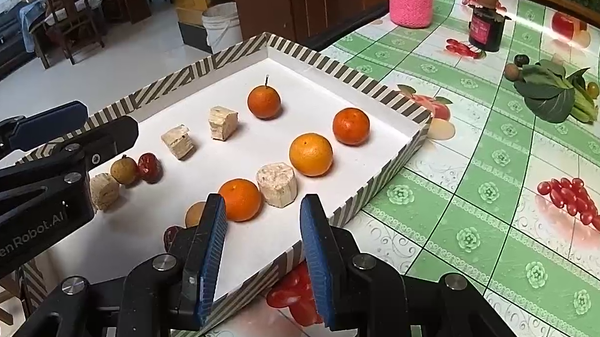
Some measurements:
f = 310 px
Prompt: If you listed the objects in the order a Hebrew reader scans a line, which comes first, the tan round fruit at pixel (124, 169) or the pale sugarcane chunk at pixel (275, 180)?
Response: the pale sugarcane chunk

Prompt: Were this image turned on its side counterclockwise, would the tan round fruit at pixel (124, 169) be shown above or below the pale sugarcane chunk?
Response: below

